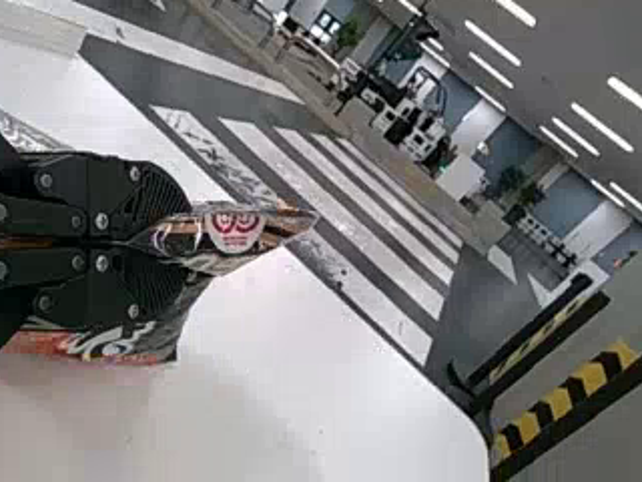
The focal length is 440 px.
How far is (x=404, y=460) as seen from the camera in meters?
0.399

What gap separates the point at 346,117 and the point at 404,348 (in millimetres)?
4899

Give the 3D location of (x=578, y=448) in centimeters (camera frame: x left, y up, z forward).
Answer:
(-117.0, -94.5, 195.8)

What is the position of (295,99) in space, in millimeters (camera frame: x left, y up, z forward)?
(364, 2051, 6301)

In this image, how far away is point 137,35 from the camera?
3.695 m

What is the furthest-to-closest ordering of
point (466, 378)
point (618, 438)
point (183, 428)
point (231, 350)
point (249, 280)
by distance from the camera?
1. point (466, 378)
2. point (618, 438)
3. point (249, 280)
4. point (231, 350)
5. point (183, 428)

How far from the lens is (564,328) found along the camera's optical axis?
1933mm

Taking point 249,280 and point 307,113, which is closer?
point 249,280

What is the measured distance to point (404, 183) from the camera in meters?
6.565

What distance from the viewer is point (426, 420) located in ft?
1.553

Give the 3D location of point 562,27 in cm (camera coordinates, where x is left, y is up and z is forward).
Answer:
(-275.4, 243.9, 489.6)

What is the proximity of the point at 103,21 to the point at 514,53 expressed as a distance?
6438mm

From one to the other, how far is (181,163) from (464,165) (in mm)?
8400

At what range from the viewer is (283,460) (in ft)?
1.033

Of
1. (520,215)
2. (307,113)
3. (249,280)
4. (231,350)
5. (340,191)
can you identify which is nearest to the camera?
(231,350)

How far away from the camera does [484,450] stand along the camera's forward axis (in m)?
0.504

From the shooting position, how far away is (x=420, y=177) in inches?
293.13

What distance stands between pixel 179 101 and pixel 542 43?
16.848 feet

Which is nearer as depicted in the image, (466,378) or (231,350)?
(231,350)

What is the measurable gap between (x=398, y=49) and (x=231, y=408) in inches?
258.34

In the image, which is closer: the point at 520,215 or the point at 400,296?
the point at 400,296

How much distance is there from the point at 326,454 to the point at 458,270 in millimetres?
4489

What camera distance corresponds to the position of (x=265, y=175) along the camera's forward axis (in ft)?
10.021
